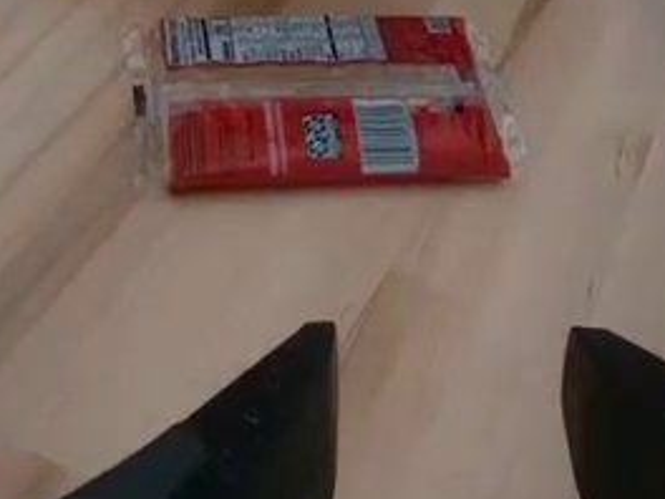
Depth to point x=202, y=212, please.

36.6 cm

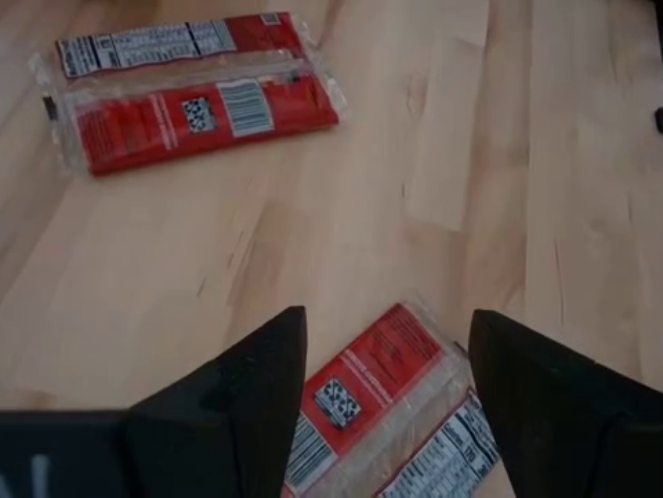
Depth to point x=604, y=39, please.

43.4 cm

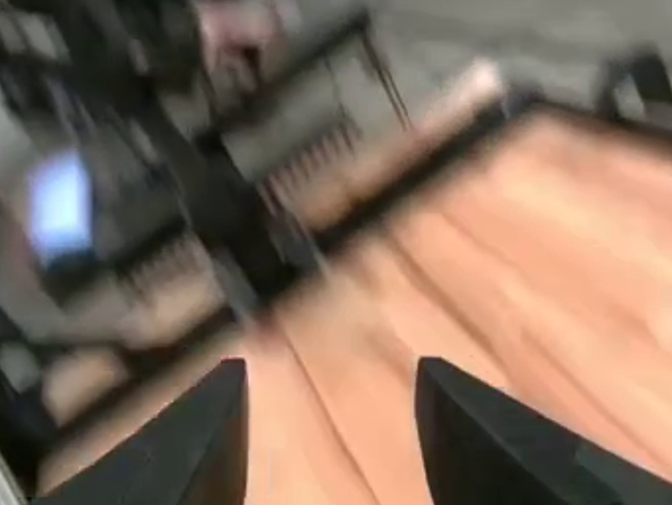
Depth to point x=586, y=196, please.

60.5 cm

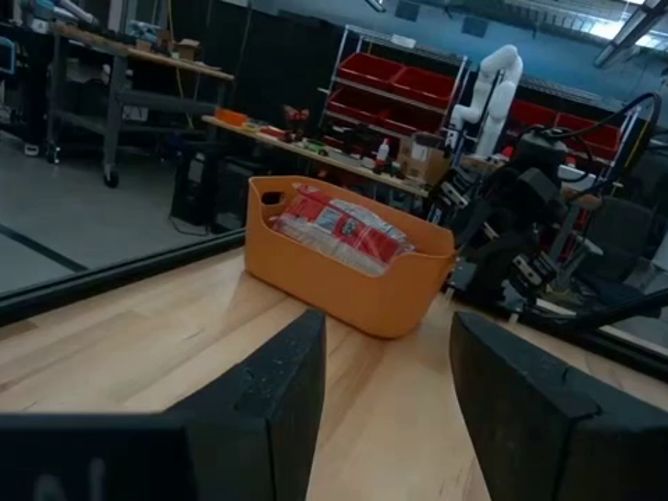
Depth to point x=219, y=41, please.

427.3 cm

